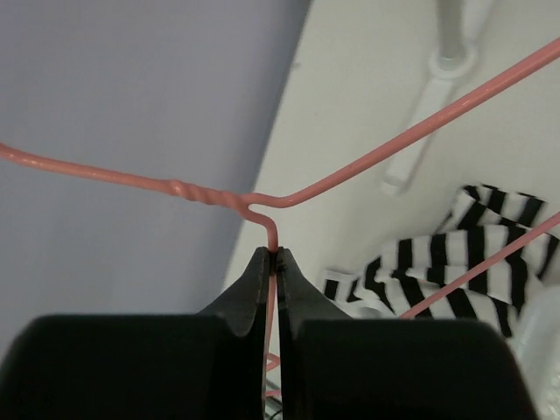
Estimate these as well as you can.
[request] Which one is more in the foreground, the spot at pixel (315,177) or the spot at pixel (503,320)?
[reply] The spot at pixel (503,320)
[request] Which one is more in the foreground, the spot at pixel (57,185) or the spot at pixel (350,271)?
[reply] The spot at pixel (57,185)
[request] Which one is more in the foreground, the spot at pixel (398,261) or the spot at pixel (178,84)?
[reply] The spot at pixel (398,261)
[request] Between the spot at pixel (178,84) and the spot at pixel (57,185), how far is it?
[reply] 0.207 m
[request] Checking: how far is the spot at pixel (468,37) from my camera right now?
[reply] 0.427 m
